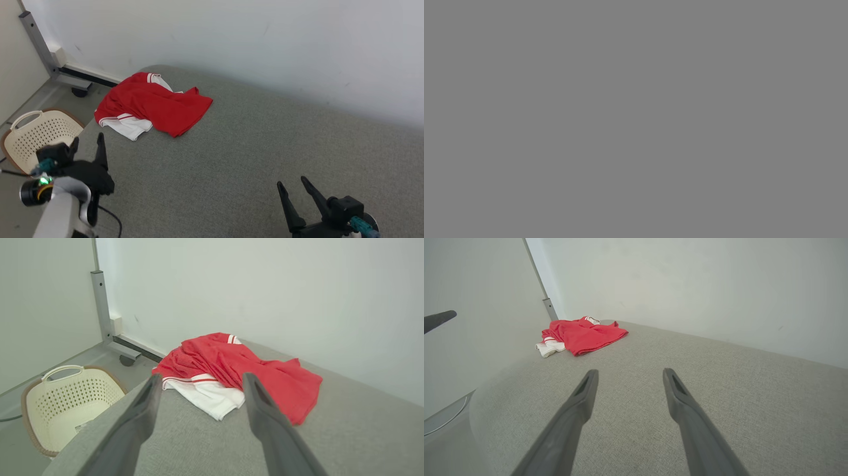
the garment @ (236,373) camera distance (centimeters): 34.1
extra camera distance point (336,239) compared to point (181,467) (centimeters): 28.0
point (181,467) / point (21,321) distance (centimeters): 71.6
